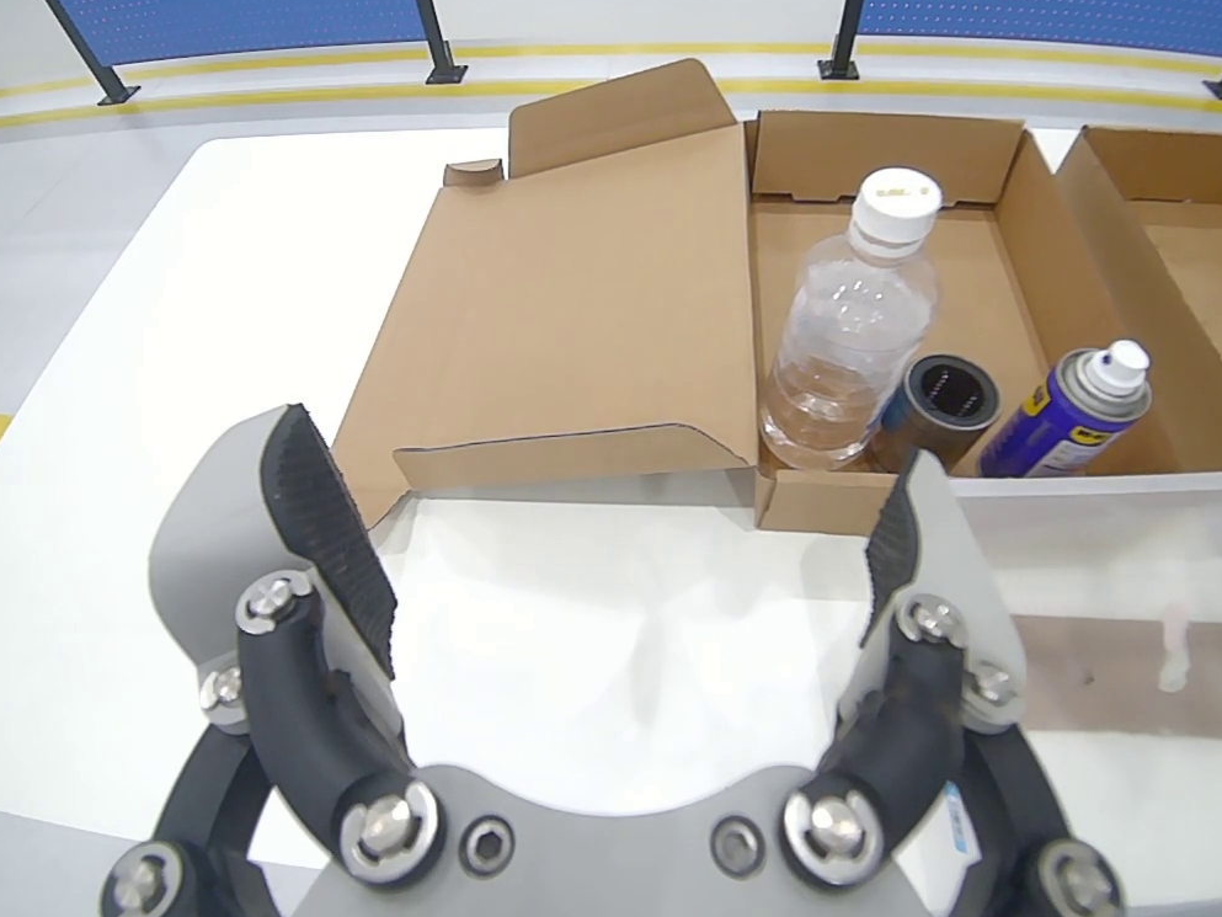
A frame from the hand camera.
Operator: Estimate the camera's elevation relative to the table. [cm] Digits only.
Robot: 32.9
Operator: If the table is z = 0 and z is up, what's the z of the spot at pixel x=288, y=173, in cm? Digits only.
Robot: 0.0
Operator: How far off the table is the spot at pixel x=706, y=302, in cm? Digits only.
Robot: 6.1
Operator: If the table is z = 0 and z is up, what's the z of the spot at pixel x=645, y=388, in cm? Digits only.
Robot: 5.2
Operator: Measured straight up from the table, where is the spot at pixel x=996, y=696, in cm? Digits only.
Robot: 23.7
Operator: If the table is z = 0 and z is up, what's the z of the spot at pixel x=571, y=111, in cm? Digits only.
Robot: 6.9
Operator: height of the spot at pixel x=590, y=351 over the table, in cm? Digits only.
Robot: 4.2
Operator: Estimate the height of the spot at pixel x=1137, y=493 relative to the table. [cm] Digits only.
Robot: 8.6
